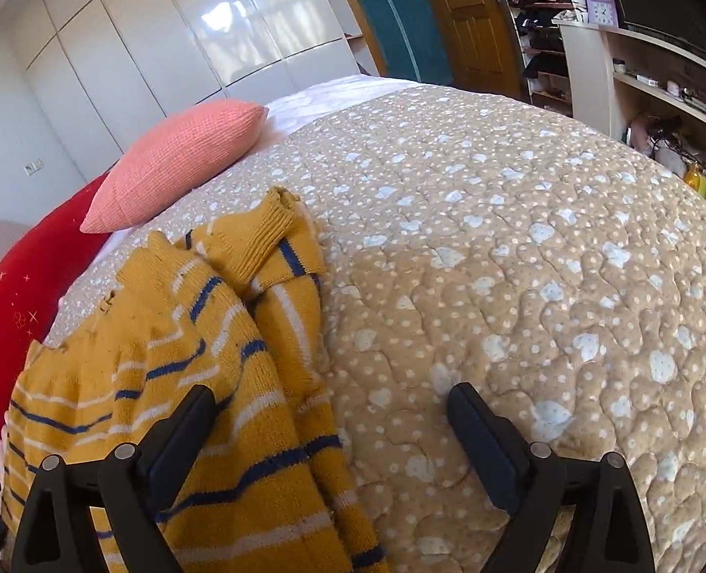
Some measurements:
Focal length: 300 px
Give the pixel coordinates of a ribbed cuff.
Answer: (263, 229)
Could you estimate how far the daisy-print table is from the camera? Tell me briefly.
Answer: No daisy-print table in view, so I can't say.
what depth is the point at (266, 429) at
Tell me briefly.
Answer: 7.8 centimetres from the camera.
So how far away from us is the sweater at (218, 386) in this picture? Tell me briefly.
Answer: I'd estimate 11.0 centimetres.
Point to the bare quilt, then give the depth in centimetres.
Answer: (534, 267), 12.7 centimetres
Compute the depth of the point at (280, 426) in camera coordinates. Tell me briefly.
Answer: It's roughly 8.0 centimetres from the lens.
